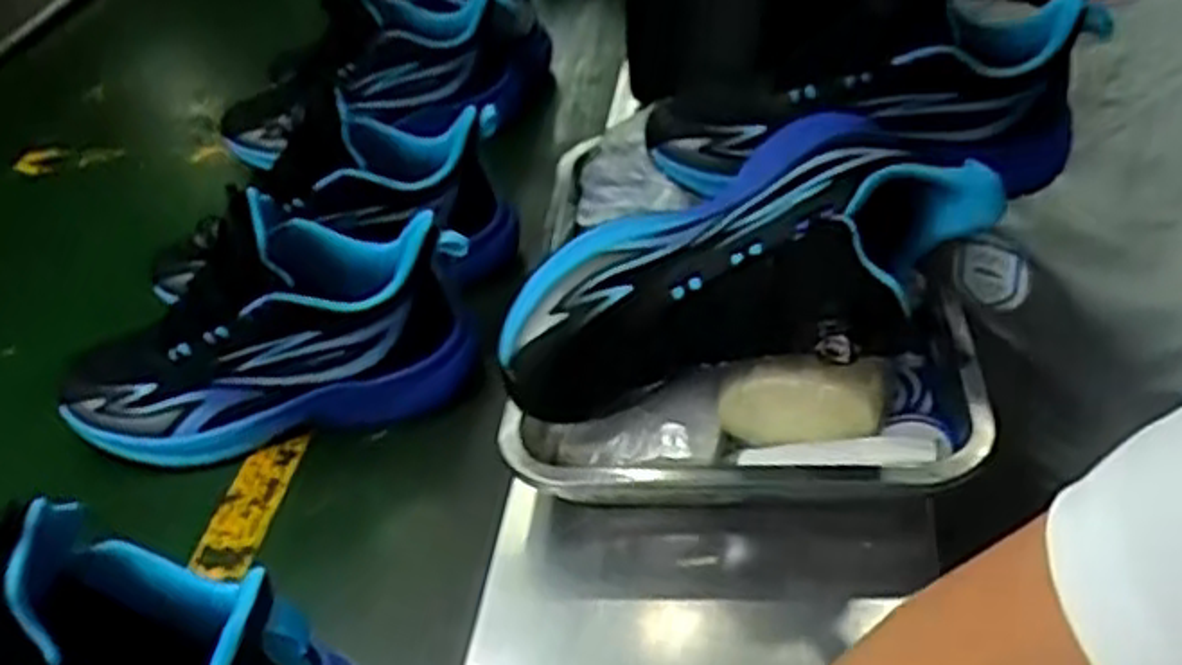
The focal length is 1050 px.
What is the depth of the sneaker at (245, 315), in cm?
70.2
